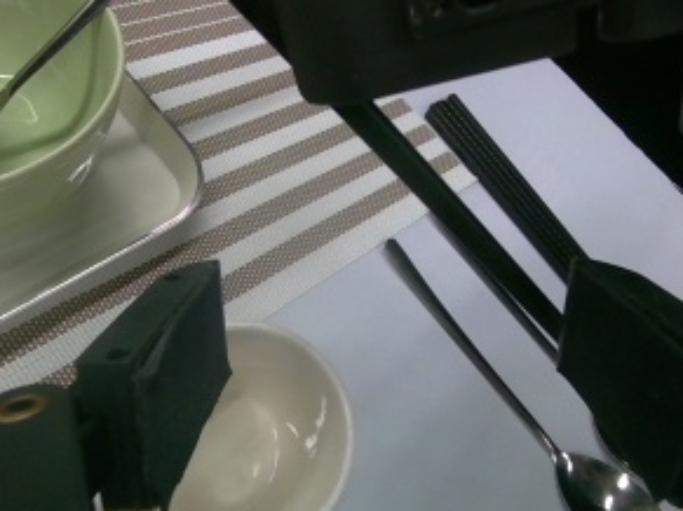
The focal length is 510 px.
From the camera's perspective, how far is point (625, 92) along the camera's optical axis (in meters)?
0.42

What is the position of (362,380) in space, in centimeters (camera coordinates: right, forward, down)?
(0.9, 22.7, 5.6)

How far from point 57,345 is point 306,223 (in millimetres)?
120

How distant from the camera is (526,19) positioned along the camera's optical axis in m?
0.07

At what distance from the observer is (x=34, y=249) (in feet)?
0.66

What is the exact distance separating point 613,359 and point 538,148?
0.29m

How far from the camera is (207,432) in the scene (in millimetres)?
191

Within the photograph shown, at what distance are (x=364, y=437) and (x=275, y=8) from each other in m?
0.18

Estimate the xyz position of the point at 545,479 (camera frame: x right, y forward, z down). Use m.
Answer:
(0.096, 0.236, 0.105)

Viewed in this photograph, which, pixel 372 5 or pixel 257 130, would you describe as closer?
pixel 372 5

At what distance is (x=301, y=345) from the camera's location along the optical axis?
152 mm

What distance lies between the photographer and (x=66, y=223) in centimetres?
21.0

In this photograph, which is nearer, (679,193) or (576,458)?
(576,458)

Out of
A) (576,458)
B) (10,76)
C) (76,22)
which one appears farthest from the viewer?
(576,458)

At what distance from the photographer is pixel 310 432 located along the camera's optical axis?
6.57 inches

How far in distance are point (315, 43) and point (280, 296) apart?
170 millimetres

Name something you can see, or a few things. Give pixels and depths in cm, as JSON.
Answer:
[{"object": "small white ceramic cup", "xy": [282, 437], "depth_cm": 19.6}]

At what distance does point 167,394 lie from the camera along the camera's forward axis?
75 mm
